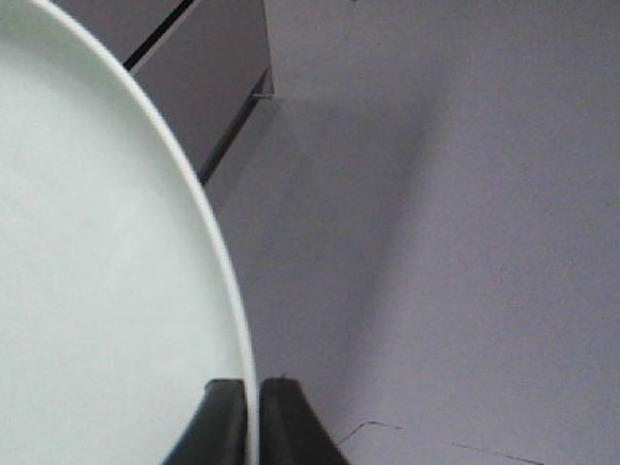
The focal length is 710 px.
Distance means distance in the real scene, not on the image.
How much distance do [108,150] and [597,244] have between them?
1.618 m

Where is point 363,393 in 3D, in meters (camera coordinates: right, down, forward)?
(0.100, 0.307, 1.357)

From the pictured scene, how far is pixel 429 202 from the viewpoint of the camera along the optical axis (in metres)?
1.785

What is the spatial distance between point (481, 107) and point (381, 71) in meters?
0.370

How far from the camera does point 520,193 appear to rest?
1.782m

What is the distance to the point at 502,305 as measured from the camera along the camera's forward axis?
150.6cm

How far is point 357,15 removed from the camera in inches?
104.47

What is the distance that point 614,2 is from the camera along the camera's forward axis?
2525 mm

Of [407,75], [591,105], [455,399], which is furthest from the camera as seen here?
[407,75]

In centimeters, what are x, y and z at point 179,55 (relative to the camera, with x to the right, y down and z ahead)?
(-29.7, -40.1, 160.7)

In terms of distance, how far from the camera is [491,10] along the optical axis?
2.569m

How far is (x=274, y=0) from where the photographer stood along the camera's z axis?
2828mm

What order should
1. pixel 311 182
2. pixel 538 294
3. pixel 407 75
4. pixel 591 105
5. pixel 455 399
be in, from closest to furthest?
pixel 455 399
pixel 538 294
pixel 311 182
pixel 591 105
pixel 407 75

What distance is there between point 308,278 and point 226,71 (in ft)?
2.079

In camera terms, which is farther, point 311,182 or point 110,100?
point 311,182

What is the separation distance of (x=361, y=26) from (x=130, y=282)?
254.5cm

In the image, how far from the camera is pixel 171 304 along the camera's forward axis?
0.493 ft

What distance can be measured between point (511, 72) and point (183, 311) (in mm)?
2229

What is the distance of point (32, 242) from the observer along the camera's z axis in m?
0.154

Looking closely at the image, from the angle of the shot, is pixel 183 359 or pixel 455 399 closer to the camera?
pixel 183 359

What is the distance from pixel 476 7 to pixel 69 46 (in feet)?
8.671

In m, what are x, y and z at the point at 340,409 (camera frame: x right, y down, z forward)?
(0.056, 0.332, 1.332)

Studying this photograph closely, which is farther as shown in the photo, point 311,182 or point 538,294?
point 311,182
